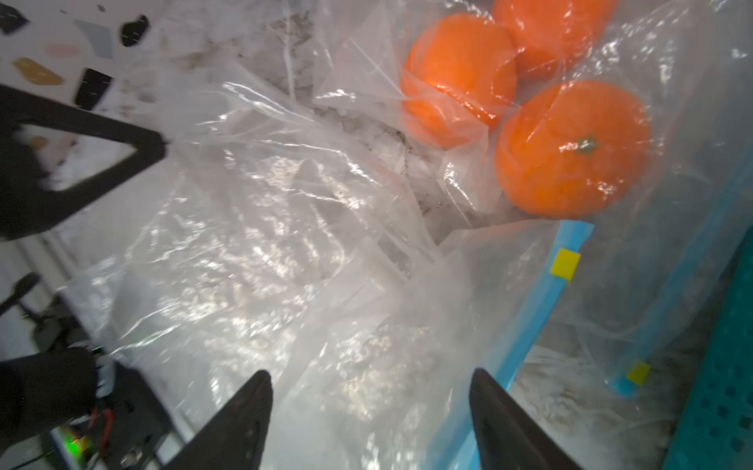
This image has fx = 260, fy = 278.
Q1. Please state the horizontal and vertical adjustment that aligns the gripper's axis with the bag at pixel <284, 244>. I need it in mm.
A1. 82 millimetres to the left / 31 millimetres down

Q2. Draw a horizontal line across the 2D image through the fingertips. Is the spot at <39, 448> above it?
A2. no

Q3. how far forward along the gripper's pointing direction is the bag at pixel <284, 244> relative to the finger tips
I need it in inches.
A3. approx. 6.0 inches

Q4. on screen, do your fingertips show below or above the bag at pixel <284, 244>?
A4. below

